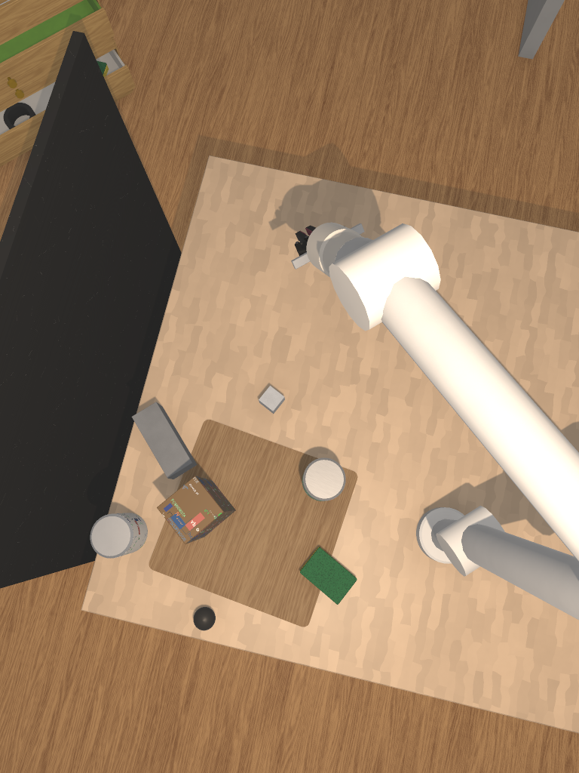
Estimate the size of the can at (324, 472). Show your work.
Actual size ≈ 7.3 cm
Edges: (324, 457), (324, 500)
Size in the image = 500 - 457 = 43 px
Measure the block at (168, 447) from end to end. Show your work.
Actual size ≈ 13.9 cm
Edges: (144, 408), (183, 472)
Size in the image = √((183 - 144)² + (472 - 408)²) = 75 px
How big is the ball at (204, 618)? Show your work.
Actual size ≈ 3.8 cm
Edges: (204, 607), (204, 629)
Size in the image = 629 - 607 = 22 px
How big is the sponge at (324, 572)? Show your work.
Actual size ≈ 9.1 cm
Edges: (308, 558), (347, 591)
Size in the image = √((347 - 308)² + (591 - 558)²) = 51 px
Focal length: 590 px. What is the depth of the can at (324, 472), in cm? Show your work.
Distance from the camera = focal length · actual size / size in the image = 590 · 7.3 / 43 = 100.2 cm
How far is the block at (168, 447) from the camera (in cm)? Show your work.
Distance from the camera = focal length · actual size / size in the image = 590 · 13.9 / 75 = 109.3 cm
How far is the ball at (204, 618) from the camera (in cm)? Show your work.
Distance from the camera = focal length · actual size / size in the image = 590 · 3.8 / 22 = 101.9 cm
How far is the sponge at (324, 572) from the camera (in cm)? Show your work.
Distance from the camera = focal length · actual size / size in the image = 590 · 9.1 / 51 = 105.3 cm
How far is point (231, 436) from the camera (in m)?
1.15
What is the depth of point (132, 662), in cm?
182.9
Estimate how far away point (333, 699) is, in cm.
180.7
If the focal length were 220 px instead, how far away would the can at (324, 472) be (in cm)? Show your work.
Distance from the camera = focal length · actual size / size in the image = 220 · 7.3 / 43 = 37.3 cm
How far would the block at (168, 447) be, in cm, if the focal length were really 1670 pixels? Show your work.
Distance from the camera = focal length · actual size / size in the image = 1670 · 13.9 / 75 = 309.5 cm
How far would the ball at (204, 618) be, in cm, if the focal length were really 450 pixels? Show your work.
Distance from the camera = focal length · actual size / size in the image = 450 · 3.8 / 22 = 77.7 cm
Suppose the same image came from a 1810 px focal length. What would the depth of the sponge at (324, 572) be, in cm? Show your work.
Distance from the camera = focal length · actual size / size in the image = 1810 · 9.1 / 51 = 323.0 cm
